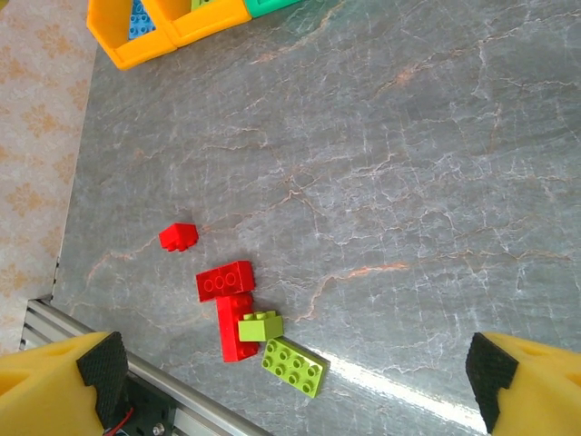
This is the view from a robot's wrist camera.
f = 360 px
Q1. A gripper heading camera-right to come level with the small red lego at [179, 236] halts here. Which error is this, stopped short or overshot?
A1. overshot

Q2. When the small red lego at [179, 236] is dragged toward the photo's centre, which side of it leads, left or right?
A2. right

